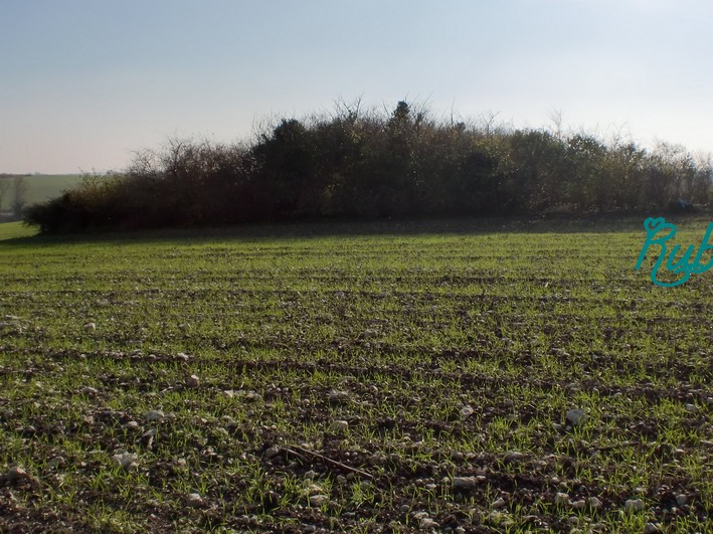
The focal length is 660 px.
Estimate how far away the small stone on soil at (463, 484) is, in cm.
403.9
